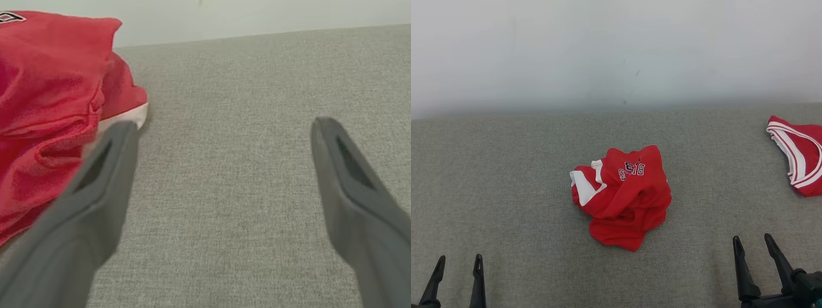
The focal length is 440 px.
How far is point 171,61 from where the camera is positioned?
413 mm

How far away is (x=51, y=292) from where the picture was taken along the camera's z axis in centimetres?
6.7

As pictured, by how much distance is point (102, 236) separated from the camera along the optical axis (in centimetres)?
8.6

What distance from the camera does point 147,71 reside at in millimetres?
401

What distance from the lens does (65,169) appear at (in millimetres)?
241

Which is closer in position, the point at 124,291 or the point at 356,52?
the point at 124,291

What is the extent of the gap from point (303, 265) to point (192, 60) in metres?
0.254

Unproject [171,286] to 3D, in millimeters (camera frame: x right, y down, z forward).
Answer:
(-15, 61, 209)

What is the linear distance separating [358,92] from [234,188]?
12.7 centimetres

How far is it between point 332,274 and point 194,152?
0.387ft

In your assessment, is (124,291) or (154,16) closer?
(124,291)

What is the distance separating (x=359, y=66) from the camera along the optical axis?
342mm

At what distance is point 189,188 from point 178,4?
424 mm

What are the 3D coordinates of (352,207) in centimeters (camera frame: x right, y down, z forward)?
(2.9, 1.0, 8.3)

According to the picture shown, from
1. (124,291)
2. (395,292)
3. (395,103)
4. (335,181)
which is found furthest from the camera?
(395,103)

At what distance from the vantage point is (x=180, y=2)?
0.604 m

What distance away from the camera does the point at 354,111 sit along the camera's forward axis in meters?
0.287

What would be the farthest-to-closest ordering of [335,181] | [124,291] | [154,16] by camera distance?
[154,16] → [124,291] → [335,181]

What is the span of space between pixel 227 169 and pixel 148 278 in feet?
0.260

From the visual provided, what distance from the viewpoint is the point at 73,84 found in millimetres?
239

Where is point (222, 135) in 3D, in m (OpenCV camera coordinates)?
(0.012, -0.013, 0.288)

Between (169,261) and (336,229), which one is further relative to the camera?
(169,261)

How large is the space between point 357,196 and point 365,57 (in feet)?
0.995
